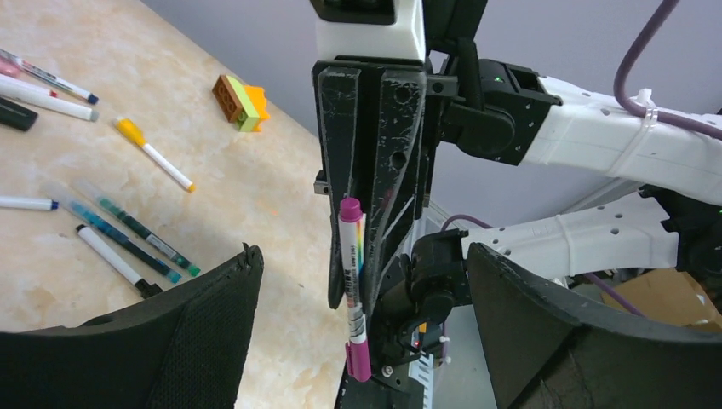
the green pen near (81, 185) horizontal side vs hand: Left
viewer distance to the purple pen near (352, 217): 16.8 centimeters
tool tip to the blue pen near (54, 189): 34.0 centimeters
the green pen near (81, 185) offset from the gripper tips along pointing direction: 15.7 centimeters
